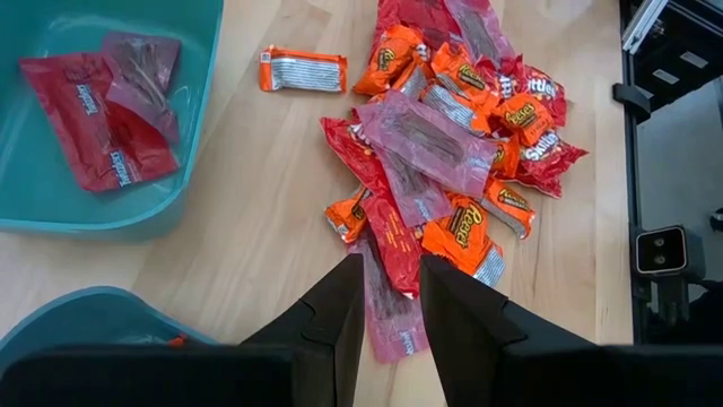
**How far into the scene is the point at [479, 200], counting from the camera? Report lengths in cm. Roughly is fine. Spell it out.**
Thirty-three centimetres

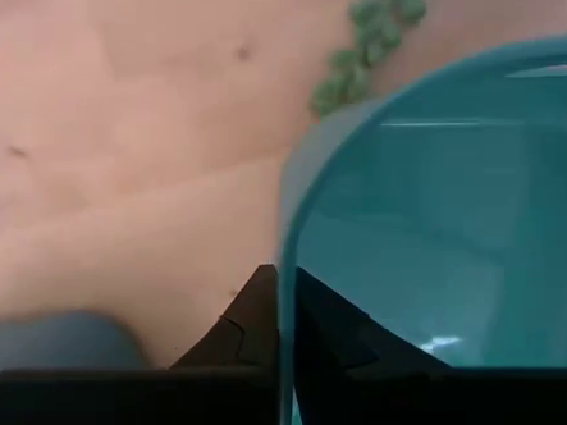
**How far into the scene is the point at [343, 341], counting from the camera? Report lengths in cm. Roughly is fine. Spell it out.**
Seven centimetres

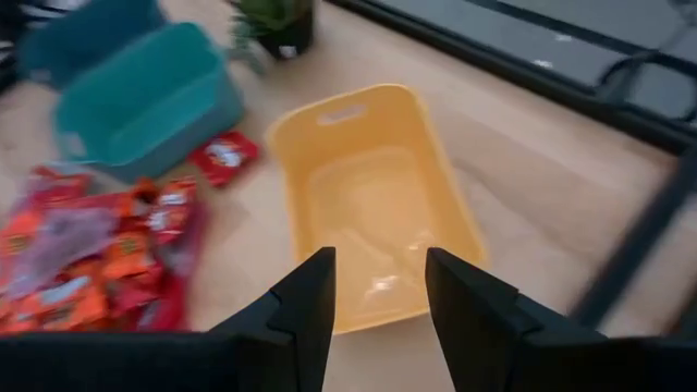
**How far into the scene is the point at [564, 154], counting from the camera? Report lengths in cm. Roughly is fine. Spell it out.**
Thirty-four centimetres

